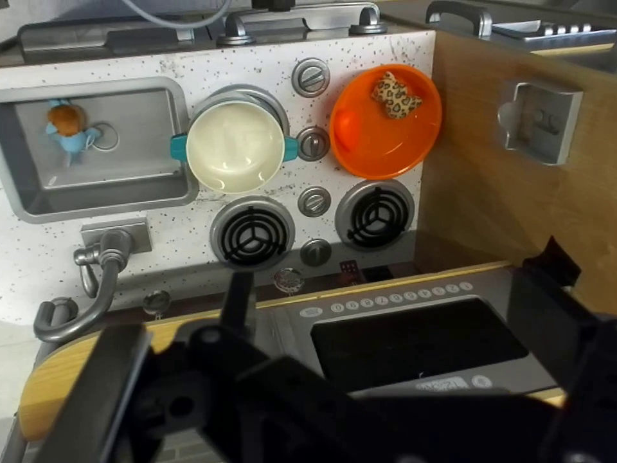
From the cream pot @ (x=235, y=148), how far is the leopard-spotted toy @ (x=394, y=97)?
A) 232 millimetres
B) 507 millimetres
A
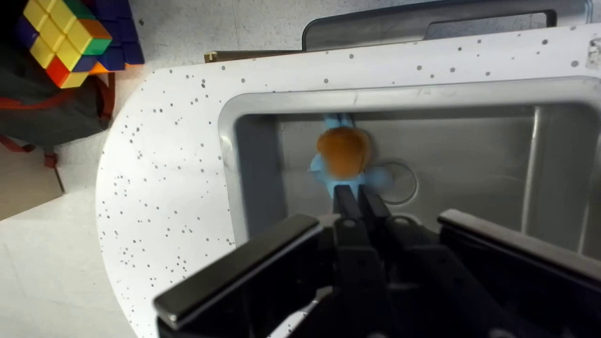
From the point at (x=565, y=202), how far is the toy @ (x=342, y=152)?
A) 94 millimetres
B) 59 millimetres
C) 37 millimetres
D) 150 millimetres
D
